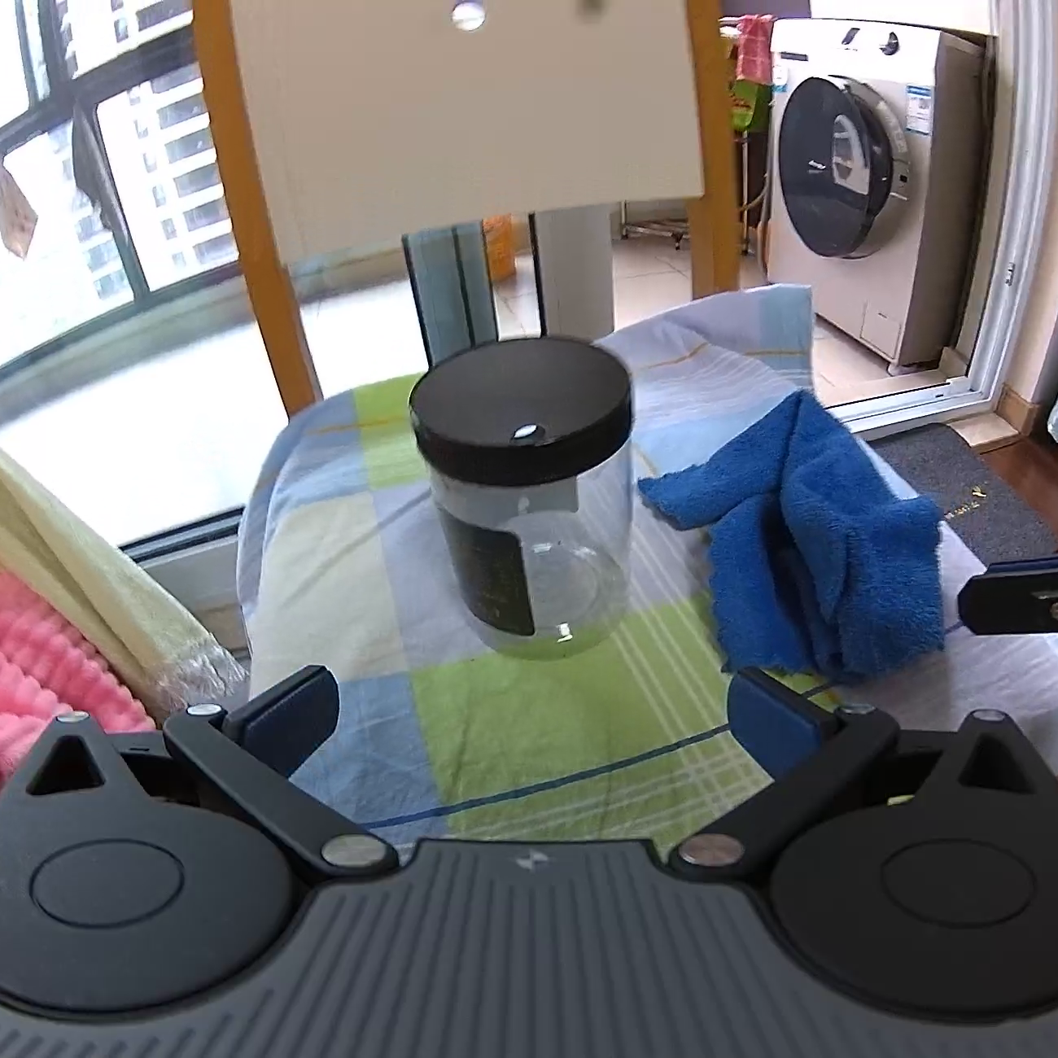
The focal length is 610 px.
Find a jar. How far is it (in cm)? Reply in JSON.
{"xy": [522, 427], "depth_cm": 22.0}
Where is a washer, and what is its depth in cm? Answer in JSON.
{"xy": [880, 177], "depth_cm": 105.9}
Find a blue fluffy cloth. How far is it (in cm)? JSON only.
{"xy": [825, 578], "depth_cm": 24.8}
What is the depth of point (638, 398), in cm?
45.7
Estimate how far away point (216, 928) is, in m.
0.044
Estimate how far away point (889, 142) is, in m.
1.003
